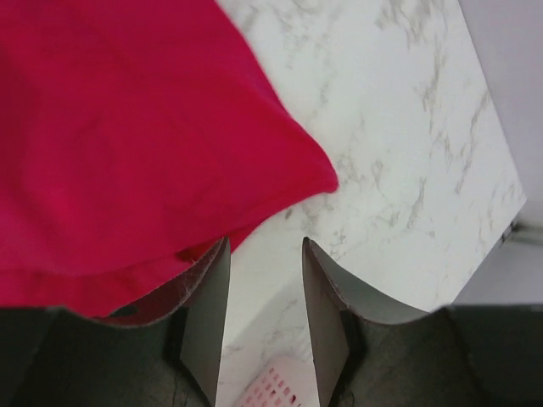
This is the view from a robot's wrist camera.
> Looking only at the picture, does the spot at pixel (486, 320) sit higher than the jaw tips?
No.
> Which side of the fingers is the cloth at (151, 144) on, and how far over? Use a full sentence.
The off-center distance of the cloth from the gripper centerline is 8.6 cm left.
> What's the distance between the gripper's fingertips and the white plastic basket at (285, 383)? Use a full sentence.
Right now, the white plastic basket is 18.7 cm from the gripper tips.
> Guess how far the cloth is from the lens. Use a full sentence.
The camera sees the cloth at a depth of 24.8 cm.
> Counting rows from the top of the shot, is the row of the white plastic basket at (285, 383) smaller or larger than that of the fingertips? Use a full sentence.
The row number is larger for the white plastic basket at (285, 383).
